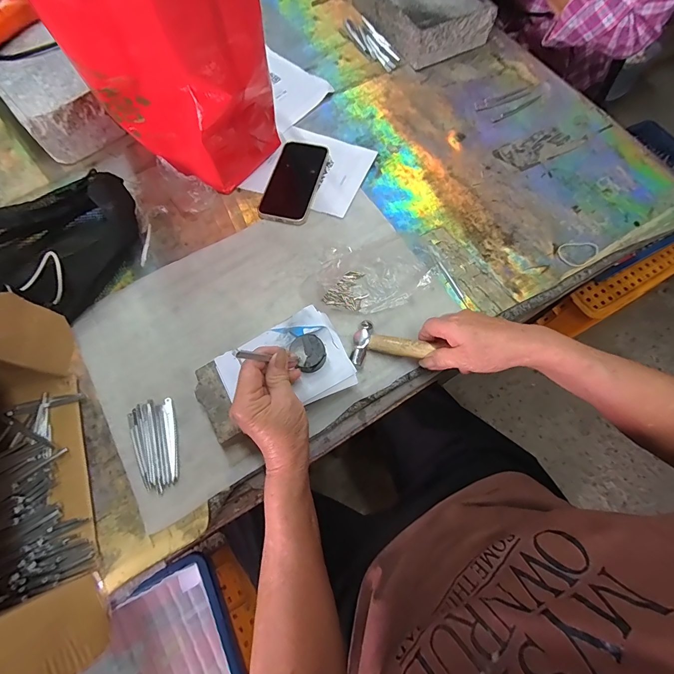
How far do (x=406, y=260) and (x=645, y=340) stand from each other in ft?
2.931

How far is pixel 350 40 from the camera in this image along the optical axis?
641mm

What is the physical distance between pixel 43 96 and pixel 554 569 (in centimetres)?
78.4

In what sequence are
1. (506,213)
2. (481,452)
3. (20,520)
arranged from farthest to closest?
1. (506,213)
2. (481,452)
3. (20,520)

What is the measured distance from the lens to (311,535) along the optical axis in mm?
307

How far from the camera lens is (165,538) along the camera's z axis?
1.217 ft

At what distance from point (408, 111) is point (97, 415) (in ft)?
2.093

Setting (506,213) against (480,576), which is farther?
(506,213)

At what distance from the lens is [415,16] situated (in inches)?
22.58

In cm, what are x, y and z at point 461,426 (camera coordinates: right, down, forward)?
(16.8, 12.1, 47.9)

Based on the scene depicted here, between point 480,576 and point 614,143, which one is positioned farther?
point 614,143

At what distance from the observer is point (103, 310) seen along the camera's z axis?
18.26 inches

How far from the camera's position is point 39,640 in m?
0.268

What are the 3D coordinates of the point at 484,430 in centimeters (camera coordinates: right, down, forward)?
(20.0, 12.6, 48.0)

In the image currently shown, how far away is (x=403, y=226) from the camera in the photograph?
1.662 feet

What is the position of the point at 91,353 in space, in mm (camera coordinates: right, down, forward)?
(-306, 20, 441)

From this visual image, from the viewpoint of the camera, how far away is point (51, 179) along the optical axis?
54.5 cm

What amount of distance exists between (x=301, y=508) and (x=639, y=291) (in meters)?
0.863

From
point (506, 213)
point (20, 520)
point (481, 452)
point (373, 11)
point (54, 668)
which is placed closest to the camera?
point (54, 668)

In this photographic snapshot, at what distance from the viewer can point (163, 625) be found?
0.556 metres

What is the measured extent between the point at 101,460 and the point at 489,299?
0.511 metres

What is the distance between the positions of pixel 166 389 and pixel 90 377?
0.323 ft
